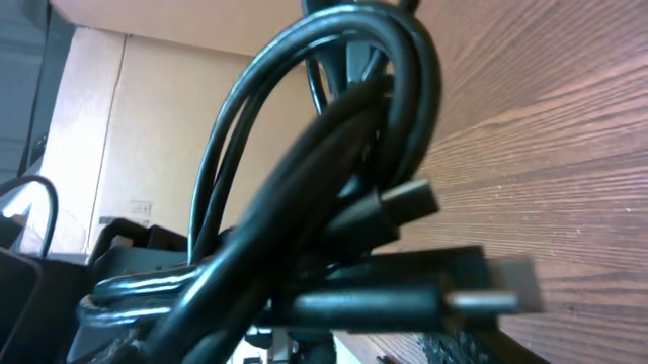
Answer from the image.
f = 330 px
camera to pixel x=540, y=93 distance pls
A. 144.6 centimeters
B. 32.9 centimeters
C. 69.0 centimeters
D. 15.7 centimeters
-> B
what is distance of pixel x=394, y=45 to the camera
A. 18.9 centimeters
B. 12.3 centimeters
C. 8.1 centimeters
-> C
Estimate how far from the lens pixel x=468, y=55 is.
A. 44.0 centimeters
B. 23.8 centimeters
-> A
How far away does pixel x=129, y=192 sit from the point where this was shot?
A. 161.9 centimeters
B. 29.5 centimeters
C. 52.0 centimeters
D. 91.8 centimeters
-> D
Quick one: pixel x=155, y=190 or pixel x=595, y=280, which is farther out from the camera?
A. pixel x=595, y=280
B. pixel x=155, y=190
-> B
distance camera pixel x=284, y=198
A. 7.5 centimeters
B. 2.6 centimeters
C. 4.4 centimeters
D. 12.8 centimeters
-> A
